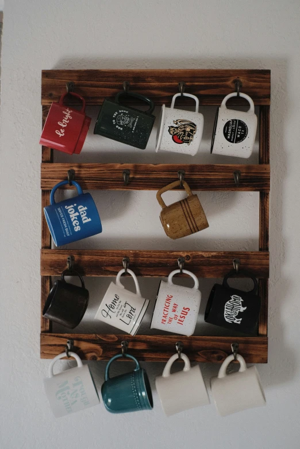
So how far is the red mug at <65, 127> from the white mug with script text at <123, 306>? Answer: 35.3 cm.
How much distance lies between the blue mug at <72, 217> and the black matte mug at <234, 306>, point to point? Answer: 34.2 cm.
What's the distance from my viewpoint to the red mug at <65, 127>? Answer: 108.8 cm.
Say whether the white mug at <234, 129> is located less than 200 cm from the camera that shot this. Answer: Yep.
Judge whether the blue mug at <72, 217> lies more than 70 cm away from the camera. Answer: Yep.
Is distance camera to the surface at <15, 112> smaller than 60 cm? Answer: Nope.
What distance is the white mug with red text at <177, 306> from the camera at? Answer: 108.0 cm.
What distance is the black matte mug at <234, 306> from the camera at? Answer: 107.8 cm.
